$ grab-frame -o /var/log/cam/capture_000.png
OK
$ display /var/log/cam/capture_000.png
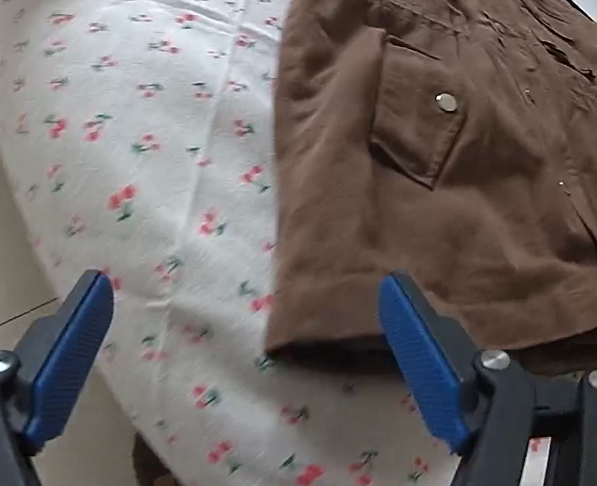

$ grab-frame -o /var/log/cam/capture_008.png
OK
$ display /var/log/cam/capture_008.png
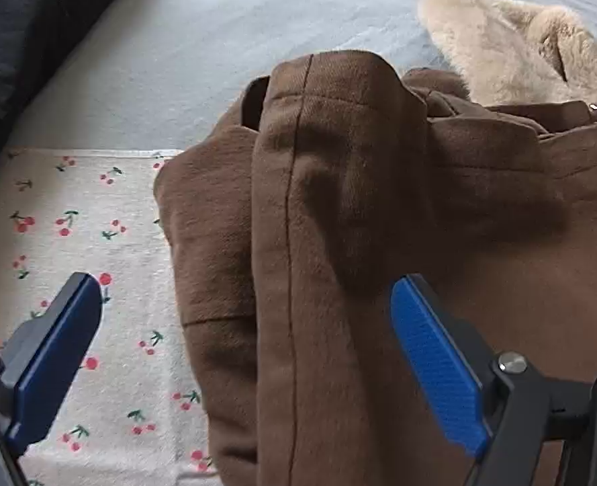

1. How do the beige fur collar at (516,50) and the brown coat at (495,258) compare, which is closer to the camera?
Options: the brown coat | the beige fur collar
the brown coat
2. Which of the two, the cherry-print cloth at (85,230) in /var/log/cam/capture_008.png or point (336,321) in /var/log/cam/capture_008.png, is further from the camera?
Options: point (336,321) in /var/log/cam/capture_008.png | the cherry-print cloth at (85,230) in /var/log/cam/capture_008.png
the cherry-print cloth at (85,230) in /var/log/cam/capture_008.png
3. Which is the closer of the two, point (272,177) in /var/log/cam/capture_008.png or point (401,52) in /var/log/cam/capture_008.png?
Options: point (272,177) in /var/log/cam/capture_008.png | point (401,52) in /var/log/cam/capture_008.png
point (272,177) in /var/log/cam/capture_008.png
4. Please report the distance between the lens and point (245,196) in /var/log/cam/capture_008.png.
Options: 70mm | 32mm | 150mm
150mm
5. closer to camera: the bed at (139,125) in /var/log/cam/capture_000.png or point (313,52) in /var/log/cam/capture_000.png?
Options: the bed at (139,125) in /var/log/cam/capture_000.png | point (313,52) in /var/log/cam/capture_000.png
the bed at (139,125) in /var/log/cam/capture_000.png
